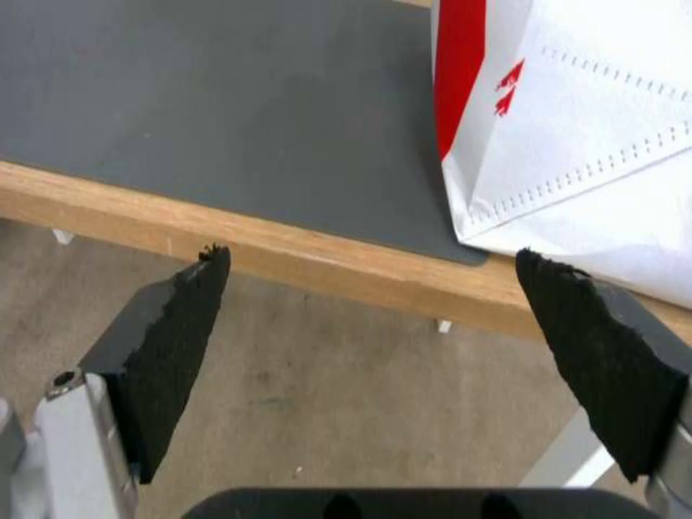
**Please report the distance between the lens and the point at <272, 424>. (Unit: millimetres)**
approximately 969 mm

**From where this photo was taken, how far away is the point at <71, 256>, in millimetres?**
approximately 1171 mm

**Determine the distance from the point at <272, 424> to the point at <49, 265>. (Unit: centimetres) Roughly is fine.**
approximately 85 cm

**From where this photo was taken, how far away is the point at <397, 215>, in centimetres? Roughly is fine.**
approximately 26 cm

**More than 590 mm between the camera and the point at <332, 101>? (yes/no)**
no

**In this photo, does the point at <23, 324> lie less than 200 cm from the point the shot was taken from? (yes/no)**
yes

